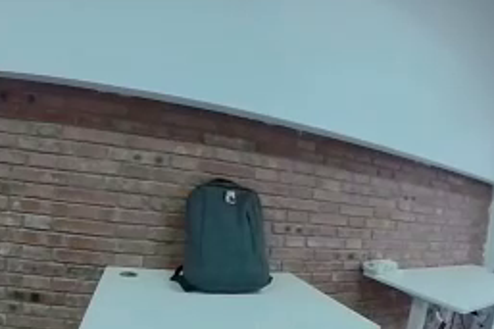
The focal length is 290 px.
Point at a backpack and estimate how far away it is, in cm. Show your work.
Location: (225, 237)
Opposite edges: (187, 233), (264, 240)
Span in the image = sqrt((264 - 187)^2 + (240 - 233)^2) = 77 px
Real span ≈ 26.7 cm
Depth = focal length * real span / span in the image = 290 * 26.7 / 77 = 100.6 cm
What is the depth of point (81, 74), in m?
0.850
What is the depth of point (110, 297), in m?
0.759
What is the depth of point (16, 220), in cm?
90.5
